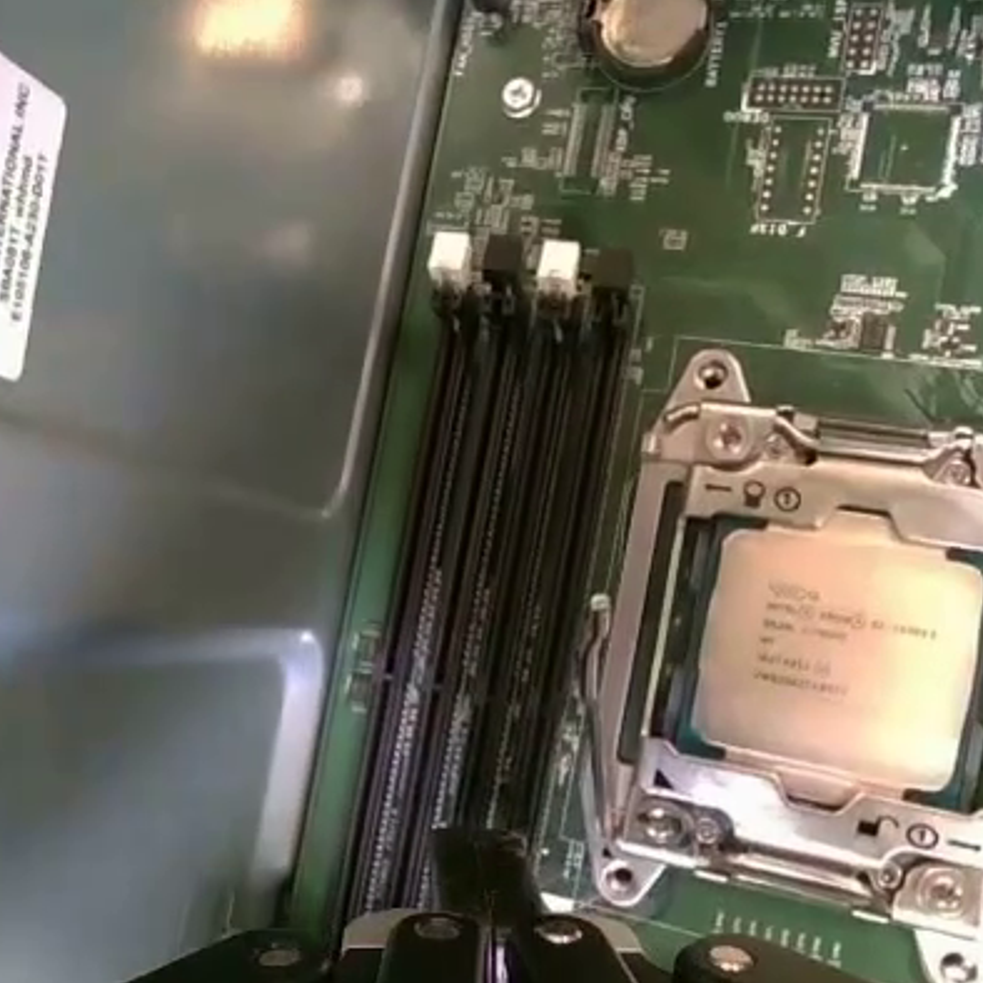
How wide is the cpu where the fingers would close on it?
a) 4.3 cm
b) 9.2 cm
a

